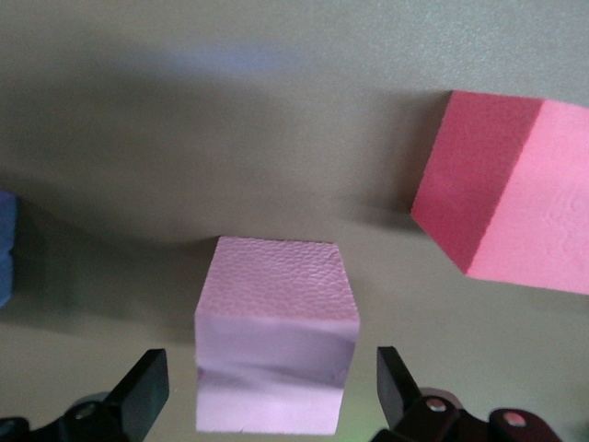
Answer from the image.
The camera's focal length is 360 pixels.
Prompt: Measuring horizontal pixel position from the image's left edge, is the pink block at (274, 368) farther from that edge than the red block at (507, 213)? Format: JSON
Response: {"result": "no"}

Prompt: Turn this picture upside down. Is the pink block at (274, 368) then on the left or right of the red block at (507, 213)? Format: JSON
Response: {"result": "right"}

